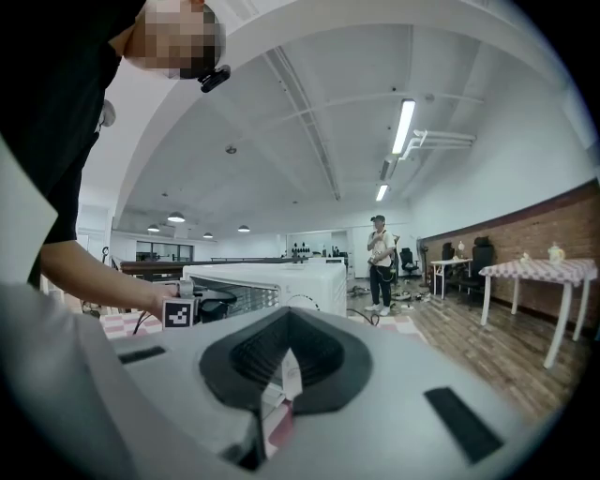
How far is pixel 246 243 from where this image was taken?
19.188ft

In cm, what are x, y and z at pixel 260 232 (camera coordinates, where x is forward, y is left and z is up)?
(590.0, 140.1, 26.9)

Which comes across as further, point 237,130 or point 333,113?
point 237,130

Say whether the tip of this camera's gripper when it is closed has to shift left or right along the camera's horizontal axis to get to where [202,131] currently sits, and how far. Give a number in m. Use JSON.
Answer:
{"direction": "left", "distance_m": 1.876}

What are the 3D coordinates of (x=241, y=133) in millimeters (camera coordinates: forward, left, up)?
(2482, 1091, 2234)

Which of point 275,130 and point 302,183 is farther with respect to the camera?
point 302,183

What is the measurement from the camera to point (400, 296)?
2542 mm

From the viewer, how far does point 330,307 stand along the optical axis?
0.185m

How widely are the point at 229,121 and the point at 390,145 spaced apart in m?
3.517

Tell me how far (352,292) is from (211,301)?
417.2cm

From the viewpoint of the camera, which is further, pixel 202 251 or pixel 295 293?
pixel 202 251

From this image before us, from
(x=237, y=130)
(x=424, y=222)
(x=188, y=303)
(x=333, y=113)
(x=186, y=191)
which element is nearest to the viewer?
(x=188, y=303)

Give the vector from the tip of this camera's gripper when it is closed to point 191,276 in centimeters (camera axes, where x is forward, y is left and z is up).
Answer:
(25.0, 29.0, -5.5)

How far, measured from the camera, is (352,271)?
17.362 feet

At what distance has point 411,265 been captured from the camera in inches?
170.50

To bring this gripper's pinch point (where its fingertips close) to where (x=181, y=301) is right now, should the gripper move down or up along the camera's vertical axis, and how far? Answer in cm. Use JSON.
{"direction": "down", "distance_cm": 5.0}

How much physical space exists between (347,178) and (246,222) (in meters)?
4.478

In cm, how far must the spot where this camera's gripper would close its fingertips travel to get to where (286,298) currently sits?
10.4

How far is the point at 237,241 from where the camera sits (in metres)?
5.879

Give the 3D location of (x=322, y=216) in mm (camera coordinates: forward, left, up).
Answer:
(5682, -1218, 953)

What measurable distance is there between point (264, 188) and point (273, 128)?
8.823ft

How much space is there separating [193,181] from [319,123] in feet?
13.942

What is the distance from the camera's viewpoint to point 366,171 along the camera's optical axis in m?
3.713

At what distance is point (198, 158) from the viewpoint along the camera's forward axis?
3.031m

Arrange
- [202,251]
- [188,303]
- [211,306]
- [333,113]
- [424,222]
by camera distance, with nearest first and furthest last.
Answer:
1. [188,303]
2. [211,306]
3. [333,113]
4. [424,222]
5. [202,251]

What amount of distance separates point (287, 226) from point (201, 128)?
4414mm

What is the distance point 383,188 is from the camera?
143.66 inches
